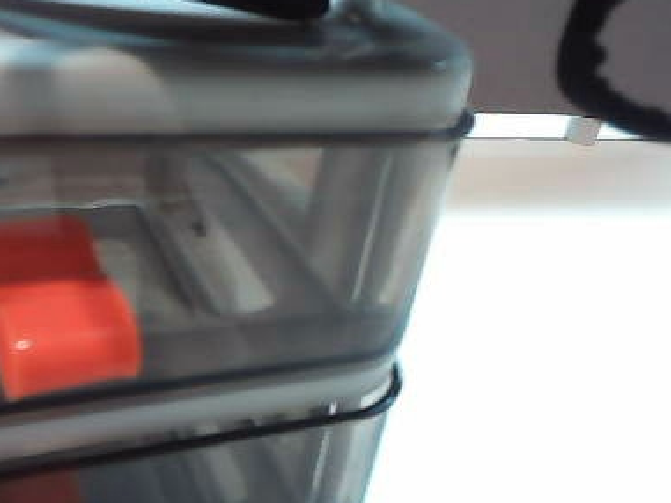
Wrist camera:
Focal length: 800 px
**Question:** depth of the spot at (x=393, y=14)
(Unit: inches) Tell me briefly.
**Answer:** 5.5in from the camera.

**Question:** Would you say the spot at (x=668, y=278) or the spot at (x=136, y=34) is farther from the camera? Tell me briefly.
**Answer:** That would be the spot at (x=668, y=278).

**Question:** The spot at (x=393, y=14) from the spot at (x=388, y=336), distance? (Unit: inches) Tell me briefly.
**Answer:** Approximately 2.2in.

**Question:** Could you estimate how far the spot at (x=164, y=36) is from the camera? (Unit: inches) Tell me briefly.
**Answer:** 4.2in, roughly.

